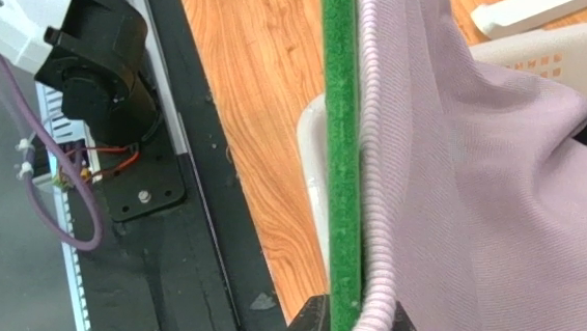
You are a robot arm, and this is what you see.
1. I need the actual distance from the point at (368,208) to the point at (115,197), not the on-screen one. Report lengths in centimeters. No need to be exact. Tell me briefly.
Estimated: 53 cm.
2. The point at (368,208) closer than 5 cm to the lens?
no
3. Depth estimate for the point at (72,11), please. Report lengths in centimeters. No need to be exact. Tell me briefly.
Around 53 cm.
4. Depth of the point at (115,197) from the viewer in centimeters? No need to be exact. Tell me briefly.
62 cm.
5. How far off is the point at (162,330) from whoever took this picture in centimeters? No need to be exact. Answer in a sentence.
The camera is 55 cm from the point at (162,330).
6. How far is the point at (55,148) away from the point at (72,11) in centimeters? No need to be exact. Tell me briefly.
Just about 16 cm.
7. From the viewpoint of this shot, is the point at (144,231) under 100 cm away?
yes
